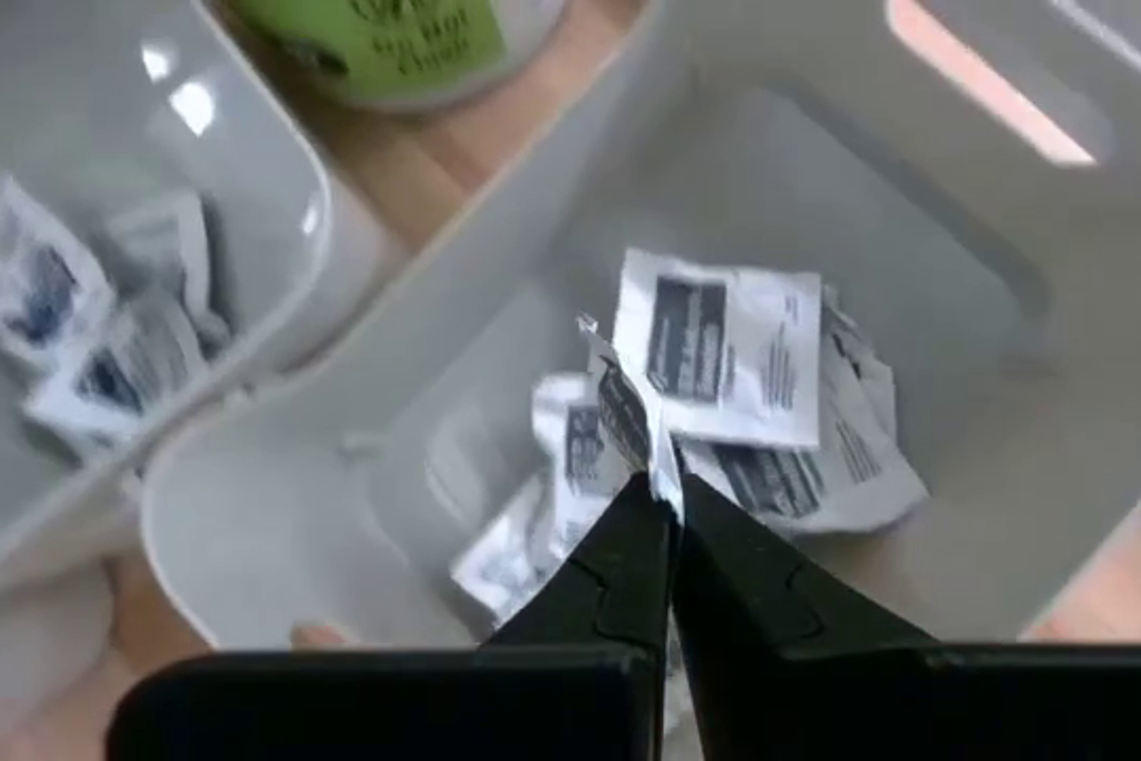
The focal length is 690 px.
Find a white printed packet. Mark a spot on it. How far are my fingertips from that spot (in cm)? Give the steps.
Where the fingertips would meet: pixel (674, 496), depth ≈ 10.9 cm
White printed packet: pixel (134, 368), depth ≈ 19.8 cm
Ahead = object depth − fingertip depth = 19.8 − 10.9 = 8.9 cm
Right of the fingertips ≈ -14.9 cm
Down from the fingertips ≈ -2.2 cm
Straight-line distance = √(ahead² + right² + down²) = √(8.9² + (-14.9)² + (-2.2)²) = 17.5 cm
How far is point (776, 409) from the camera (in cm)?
17.9
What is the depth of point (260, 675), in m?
0.034
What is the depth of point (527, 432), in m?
0.202
